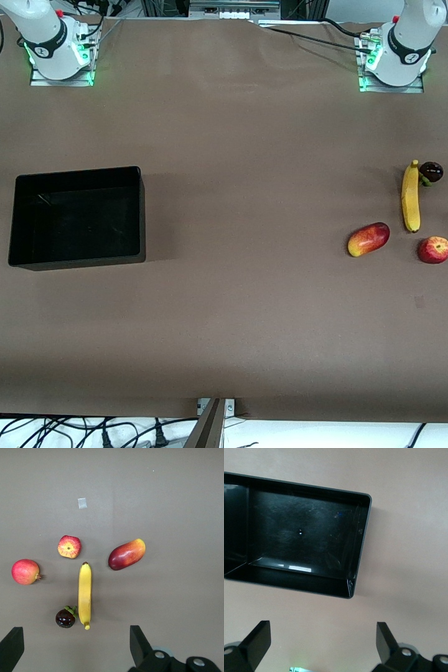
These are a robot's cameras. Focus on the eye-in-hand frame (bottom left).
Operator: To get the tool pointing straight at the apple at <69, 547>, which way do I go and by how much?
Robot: Left by 46 millimetres / up by 73 millimetres.
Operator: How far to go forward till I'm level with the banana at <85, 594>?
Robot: 379 millimetres.
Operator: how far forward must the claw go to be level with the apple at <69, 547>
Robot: 350 millimetres.
